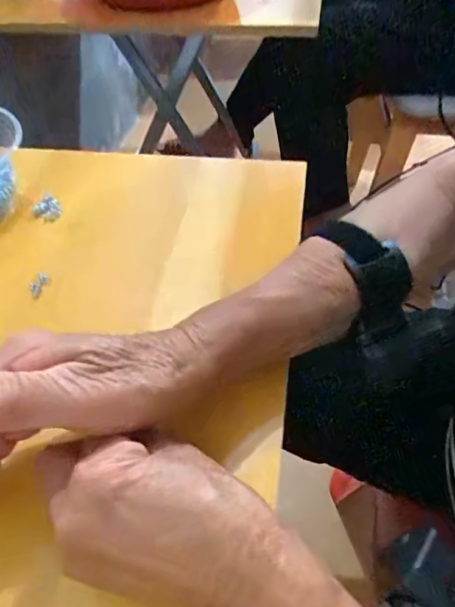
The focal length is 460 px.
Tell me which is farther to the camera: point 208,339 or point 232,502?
point 208,339

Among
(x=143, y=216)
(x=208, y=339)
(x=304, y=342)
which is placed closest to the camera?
(x=208, y=339)

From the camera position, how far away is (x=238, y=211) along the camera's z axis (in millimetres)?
478

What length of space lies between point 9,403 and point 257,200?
35.4 cm

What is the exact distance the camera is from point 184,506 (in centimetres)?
17.6

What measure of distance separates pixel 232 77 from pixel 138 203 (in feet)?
3.01

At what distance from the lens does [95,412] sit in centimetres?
18.6

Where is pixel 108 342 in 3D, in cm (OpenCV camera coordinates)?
(-5.3, 1.9, 20.3)

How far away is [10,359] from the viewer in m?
0.19

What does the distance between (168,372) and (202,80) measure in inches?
45.13

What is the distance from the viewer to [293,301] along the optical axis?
0.847 feet

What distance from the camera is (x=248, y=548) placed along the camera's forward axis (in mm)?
172

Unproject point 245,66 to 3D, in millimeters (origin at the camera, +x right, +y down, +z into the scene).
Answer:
(38, -564, 1198)

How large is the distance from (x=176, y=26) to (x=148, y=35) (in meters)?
0.05

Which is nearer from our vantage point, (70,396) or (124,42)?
(70,396)

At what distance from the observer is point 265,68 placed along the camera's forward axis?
1272 millimetres

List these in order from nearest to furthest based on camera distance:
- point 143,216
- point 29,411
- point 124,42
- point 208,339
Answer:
point 29,411
point 208,339
point 143,216
point 124,42

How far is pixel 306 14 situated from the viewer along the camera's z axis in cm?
91.5

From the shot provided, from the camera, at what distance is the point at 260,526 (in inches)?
7.00

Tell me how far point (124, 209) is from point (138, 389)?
272 mm

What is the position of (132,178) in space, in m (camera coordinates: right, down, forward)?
(-0.088, -0.111, 0.436)

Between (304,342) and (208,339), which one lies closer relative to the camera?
(208,339)

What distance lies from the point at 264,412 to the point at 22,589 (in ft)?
0.50
